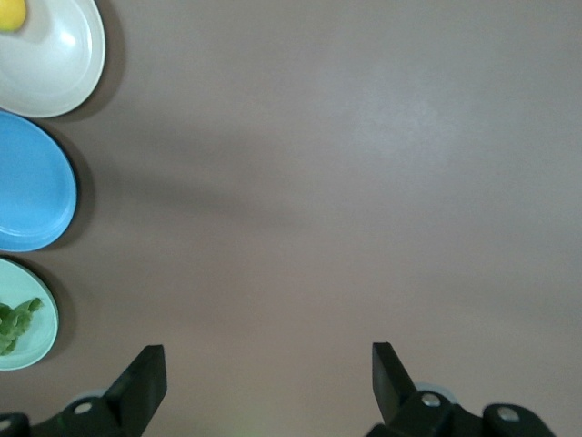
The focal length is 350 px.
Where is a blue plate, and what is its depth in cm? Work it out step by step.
Location: (37, 177)
Endpoints: (38, 127), (38, 248)
Size in pixels = 248 − 127 = 121 px
True size ≈ 17.1 cm
Depth = focal length × true size / size in pixels = 350 × 17.1 / 121 = 49.5 cm
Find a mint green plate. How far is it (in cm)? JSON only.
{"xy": [21, 286], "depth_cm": 54.1}
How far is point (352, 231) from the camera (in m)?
0.53
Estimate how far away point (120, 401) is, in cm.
11.2
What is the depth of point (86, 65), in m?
0.46
